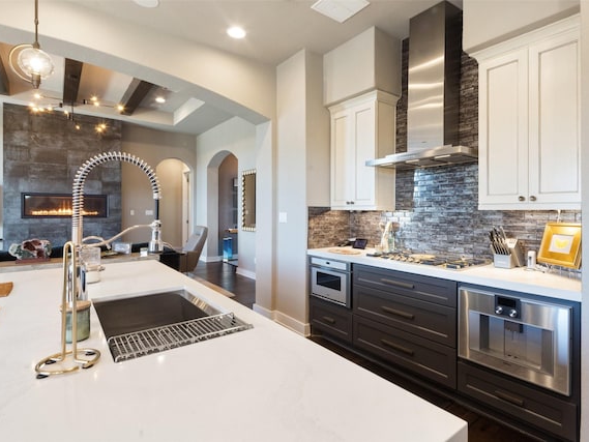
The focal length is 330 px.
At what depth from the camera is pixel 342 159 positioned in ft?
11.2

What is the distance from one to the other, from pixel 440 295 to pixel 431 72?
181cm

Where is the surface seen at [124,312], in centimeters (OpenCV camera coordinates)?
(-85, 46, 166)

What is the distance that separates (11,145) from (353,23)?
21.5 feet

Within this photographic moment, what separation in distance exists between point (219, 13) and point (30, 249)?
7.99 ft

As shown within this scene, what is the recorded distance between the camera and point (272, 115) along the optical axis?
3.77 metres

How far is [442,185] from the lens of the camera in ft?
9.40

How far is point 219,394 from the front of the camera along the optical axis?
0.76 metres

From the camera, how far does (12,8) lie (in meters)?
2.39

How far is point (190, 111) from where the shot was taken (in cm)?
627

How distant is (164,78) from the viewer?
314cm

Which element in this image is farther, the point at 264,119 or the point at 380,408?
the point at 264,119

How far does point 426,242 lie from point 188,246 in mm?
4419

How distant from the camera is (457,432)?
2.06 ft

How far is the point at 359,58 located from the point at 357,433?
3.21 metres

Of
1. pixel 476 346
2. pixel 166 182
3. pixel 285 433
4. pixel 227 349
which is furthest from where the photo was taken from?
pixel 166 182

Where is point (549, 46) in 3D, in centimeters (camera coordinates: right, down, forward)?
(162, -111, 201)

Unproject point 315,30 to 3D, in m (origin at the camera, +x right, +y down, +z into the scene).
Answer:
(0.20, -1.78, 3.03)

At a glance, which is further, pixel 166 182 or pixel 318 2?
pixel 166 182

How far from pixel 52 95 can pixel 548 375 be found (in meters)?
7.96

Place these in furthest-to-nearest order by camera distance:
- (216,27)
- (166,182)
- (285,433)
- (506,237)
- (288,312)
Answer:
(166,182)
(288,312)
(216,27)
(506,237)
(285,433)

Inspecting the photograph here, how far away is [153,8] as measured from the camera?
269cm

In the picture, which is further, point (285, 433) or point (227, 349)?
point (227, 349)
